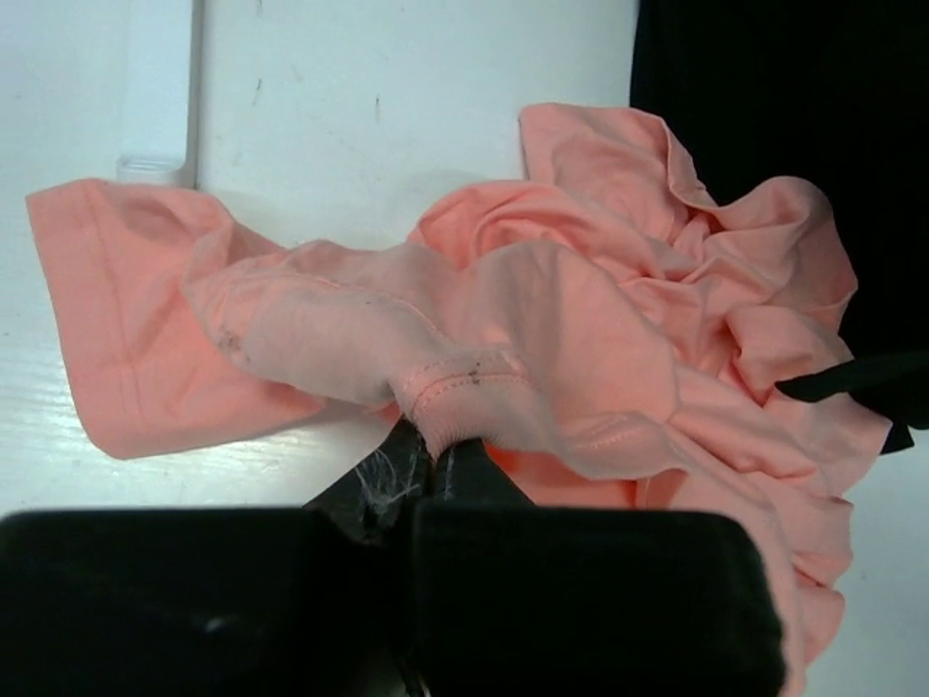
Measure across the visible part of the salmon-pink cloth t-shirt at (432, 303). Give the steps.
Real size: about 45.6 cm
Endpoints: (83, 180), (873, 459)
Size in the image = sqrt((873 - 83)^2 + (459 - 180)^2) = 838 px
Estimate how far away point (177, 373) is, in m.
0.254
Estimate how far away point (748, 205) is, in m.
0.318
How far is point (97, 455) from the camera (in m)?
0.254
